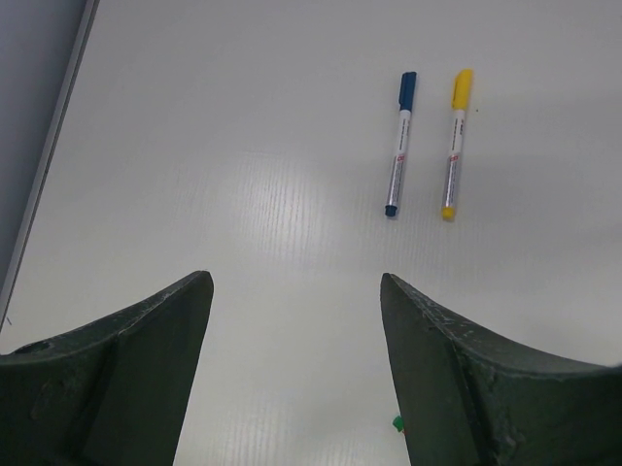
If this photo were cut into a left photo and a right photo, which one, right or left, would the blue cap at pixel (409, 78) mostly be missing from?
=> left
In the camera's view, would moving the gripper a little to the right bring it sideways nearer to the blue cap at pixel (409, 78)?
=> yes
